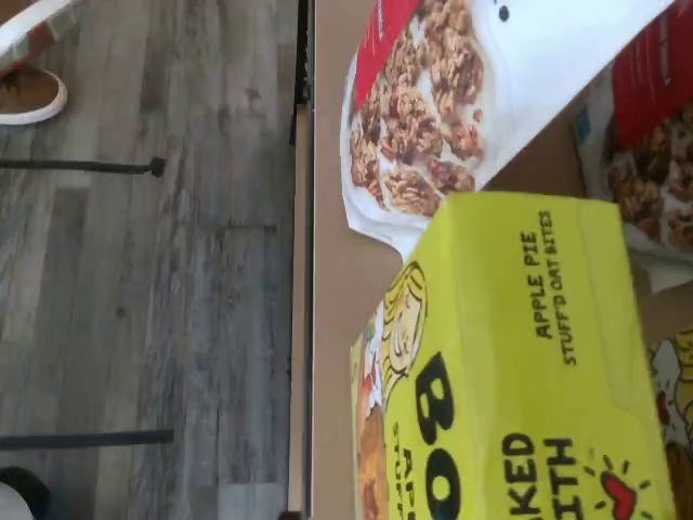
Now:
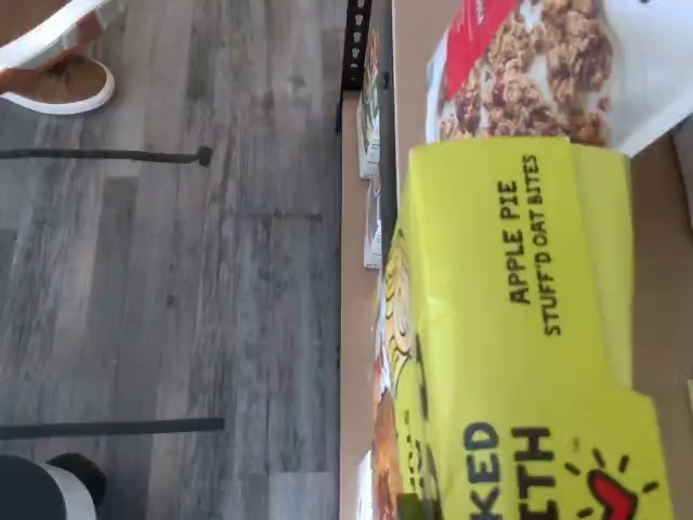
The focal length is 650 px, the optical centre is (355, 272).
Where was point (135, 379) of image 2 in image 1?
[83, 392]
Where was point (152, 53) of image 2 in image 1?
[105, 64]
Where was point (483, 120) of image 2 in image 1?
[382, 131]
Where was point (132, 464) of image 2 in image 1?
[78, 477]
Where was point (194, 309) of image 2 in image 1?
[144, 320]
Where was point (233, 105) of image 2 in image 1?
[187, 117]
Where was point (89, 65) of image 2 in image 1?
[41, 76]
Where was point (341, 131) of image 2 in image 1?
[295, 143]
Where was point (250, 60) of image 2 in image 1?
[205, 72]
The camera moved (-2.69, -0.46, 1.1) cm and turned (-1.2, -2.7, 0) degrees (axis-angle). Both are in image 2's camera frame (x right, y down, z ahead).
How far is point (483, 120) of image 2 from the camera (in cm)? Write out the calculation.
Same point in image 1: (382, 131)
Lens distortion: small
Corrected for the turn = (382, 131) rotated by (1.2, 2.7, 0) degrees = (413, 116)
Parallax in x = 413 − 483 = -70 px
Pixels from centre = 413 − 355 = 58 px
Depth = (focal length × move right − pixels from centre × move ahead) ÷ parallax = (650 × (-2.69) − 58 × 1.1) ÷ (-70) = (-1748.5 − 63.8) ÷ (-70) = -1812.3 ÷ (-70) = 25.9 cm
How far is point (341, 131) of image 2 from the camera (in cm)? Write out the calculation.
Same point in image 1: (295, 143)
Lens distortion: small
Corrected for the turn = (295, 143) rotated by (1.2, 2.7, 0) degrees = (326, 129)
Parallax in x = 326 − 341 = -15 px
Pixels from centre = 326 − 355 = -29 px
Depth = (focal length × move right − pixels from centre × move ahead) ÷ parallax = (650 × (-2.69) − (-29) × 1.1) ÷ (-15) = (-1748.5 − (-31.9)) ÷ (-15) = -1716.6 ÷ (-15) = 114.4 cm
